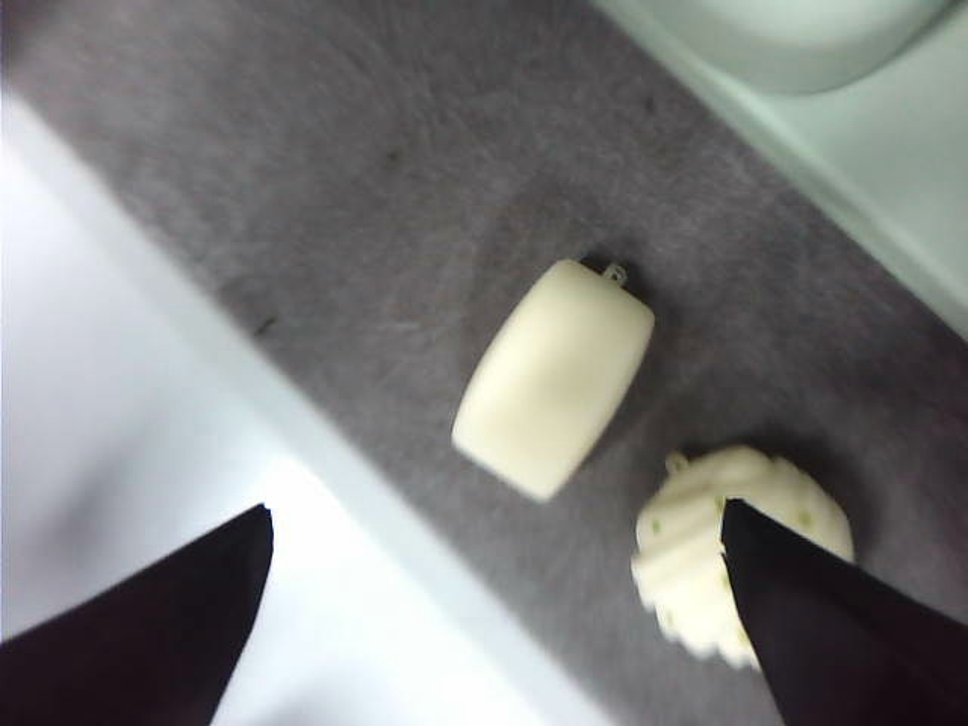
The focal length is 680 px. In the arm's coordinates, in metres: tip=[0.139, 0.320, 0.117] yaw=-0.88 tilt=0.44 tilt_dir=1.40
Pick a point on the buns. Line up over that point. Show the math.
Buns: pixel (555, 380)
Where the gripper would land: (561, 466)
Gap right in the image ≈ -0.001 m
Gap up in the image ≈ 0.023 m
Image right, in the arm's axes = (cos(yaw), sin(yaw)) = (cos(-0.88), sin(-0.88)) = (0.637, -0.771)
Image up, in the arm's axes = (-sin(yaw), cos(yaw)) = (0.771, 0.637)
Move = gap right × image right + gap up × image up = -0.001 × (0.637, -0.771) + 0.023 × (0.771, 0.637) = (0.017, 0.015) m
New position = tip + move = (0.139, 0.320) + (0.017, 0.015) = (0.156, 0.335) m
Length of the move = √(0.017² + 0.015²) = 0.023 m
Lined up already (within 0.02 m)? 0.023 ≥ 0.02, so no
